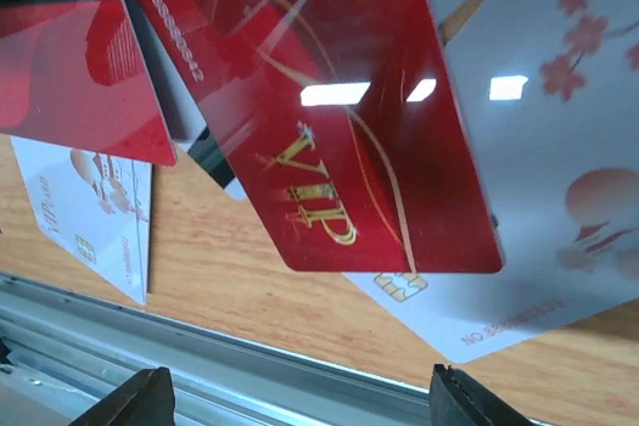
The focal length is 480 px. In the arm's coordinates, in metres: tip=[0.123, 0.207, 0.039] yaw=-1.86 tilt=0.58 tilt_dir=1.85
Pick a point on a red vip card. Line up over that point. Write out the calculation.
Red vip card: at (321, 93)
Going straight down, the gripper lands at: (365, 286)
Offset right in the image ~ -0.012 m
Offset up in the image ~ 0.048 m
Image right, in the arm's axes = (cos(yaw), sin(yaw)) = (cos(-1.86), sin(-1.86)) = (-0.285, -0.958)
Image up, in the arm's axes = (-sin(yaw), cos(yaw)) = (0.958, -0.285)
Move = offset right * image right + offset up * image up = -0.012 * (-0.285, -0.958) + 0.048 * (0.958, -0.285) = (0.049, -0.002) m
Target = tip + move = (0.123, 0.207) + (0.049, -0.002) = (0.172, 0.205) m
Length of the move = sqrt(0.049**2 + (-0.002)**2) = 0.049 m
Lined up before moving (within 0.02 m)? 0.049 >= 0.02, so no
